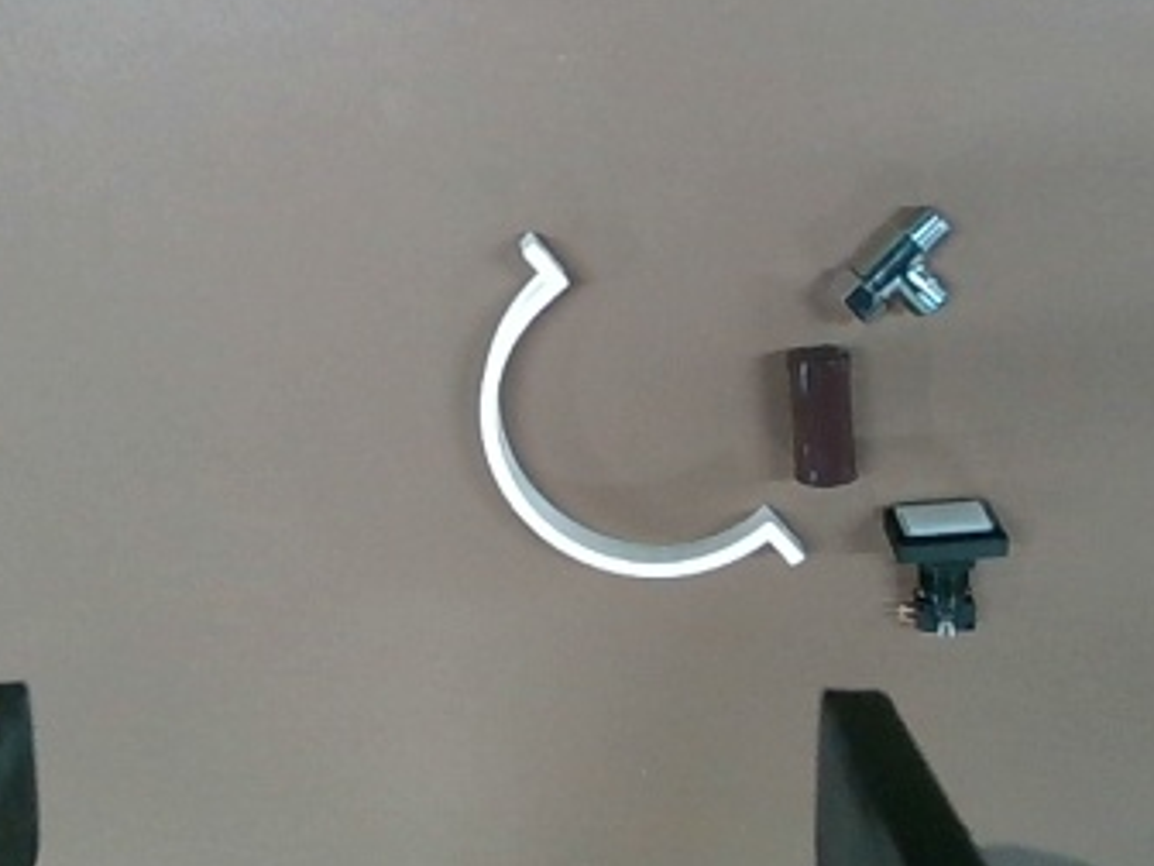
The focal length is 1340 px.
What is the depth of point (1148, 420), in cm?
62.5
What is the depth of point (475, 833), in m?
0.684
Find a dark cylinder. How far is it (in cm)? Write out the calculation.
Location: (822, 420)
Edge pixels: (817, 349), (826, 486)
Apparent size = sqrt((826 - 817)^2 + (486 - 349)^2) = 137 px
Real size ≈ 6.4 cm
Distance = focal length * real size / apparent size = 1340 * 6.4 / 137 = 62.6 cm
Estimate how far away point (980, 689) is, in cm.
65.4
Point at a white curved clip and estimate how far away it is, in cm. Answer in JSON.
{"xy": [571, 537], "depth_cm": 63.4}
